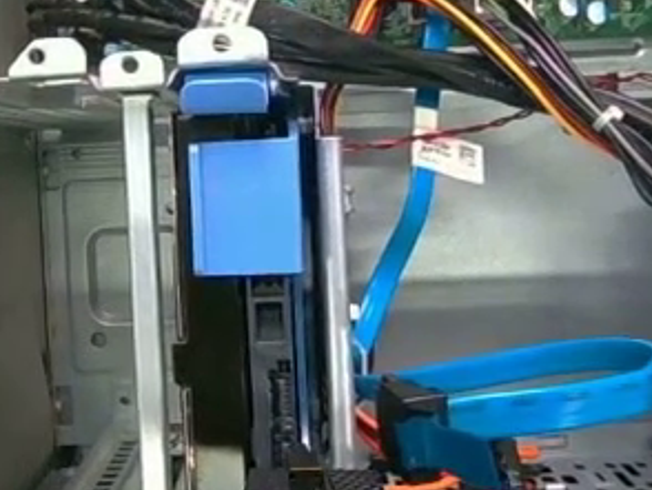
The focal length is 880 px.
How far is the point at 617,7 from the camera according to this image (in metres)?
0.309

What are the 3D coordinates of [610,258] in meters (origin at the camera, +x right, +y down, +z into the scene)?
(0.105, 0.004, 0.336)

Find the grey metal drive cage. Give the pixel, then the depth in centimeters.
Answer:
(41, 298), 31.3 centimeters

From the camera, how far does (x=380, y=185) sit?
0.329 metres

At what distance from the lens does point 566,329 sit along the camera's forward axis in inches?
13.29

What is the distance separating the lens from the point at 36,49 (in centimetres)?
16.5

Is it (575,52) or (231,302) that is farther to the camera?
(575,52)

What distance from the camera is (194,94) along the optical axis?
0.163 meters

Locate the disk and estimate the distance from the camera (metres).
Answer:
(253, 364), 0.178 metres

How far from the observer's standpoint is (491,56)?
10.18 inches

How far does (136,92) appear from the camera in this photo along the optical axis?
0.557 feet

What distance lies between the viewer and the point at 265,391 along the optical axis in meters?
0.179

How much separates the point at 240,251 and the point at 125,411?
178mm

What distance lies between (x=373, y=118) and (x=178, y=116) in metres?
0.163

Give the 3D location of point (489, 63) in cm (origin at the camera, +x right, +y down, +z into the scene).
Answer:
(4.8, -5.4, 26.3)

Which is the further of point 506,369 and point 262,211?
point 506,369

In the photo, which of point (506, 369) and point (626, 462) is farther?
point (626, 462)

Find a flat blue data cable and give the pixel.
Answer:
[579,400]

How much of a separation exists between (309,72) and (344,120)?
78mm

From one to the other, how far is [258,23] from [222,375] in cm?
10.6
